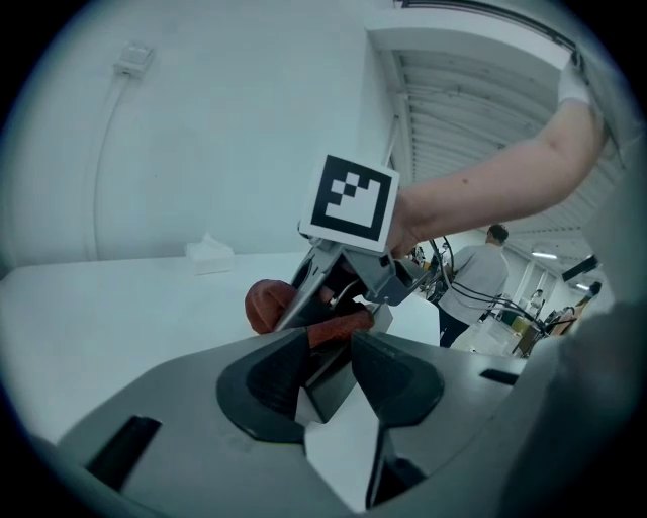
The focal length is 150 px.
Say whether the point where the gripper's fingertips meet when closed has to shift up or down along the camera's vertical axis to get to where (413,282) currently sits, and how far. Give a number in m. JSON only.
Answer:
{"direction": "up", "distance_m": 0.024}

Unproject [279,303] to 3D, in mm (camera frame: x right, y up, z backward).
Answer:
(-49, -49, -154)

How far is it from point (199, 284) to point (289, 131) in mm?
634

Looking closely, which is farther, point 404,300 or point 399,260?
point 404,300

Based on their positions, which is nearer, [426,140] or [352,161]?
[352,161]

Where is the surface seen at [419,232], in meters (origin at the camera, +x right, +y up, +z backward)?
(0.094, 0.025, -0.139)

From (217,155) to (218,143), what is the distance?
3.7 centimetres

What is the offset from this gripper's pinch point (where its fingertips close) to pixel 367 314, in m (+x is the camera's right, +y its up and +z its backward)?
(0.034, -0.004, -0.036)

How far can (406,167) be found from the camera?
257.0cm

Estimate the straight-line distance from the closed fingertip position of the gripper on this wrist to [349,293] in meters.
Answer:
0.044

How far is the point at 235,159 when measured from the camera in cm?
40.2

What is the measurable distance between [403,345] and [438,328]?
16.13 inches

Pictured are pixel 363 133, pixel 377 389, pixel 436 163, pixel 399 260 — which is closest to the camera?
pixel 377 389

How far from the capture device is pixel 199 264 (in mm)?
281

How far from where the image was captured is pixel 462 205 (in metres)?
0.120

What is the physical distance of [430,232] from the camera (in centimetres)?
13.8

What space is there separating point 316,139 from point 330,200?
30.66 inches

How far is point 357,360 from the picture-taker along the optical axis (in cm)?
8.8

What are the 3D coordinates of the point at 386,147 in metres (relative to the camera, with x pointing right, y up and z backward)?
(0.723, 1.302, -1.508)

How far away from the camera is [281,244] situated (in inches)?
30.04

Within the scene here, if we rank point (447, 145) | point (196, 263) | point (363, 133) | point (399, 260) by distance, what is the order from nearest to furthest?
point (399, 260), point (196, 263), point (363, 133), point (447, 145)

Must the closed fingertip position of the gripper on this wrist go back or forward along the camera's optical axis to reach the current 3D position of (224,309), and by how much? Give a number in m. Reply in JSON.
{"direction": "forward", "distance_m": 0.124}

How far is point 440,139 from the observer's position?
5.279ft

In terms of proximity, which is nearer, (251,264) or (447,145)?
(251,264)

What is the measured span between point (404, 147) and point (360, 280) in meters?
2.832

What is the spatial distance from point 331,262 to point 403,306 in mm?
421

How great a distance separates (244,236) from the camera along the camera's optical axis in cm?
55.6
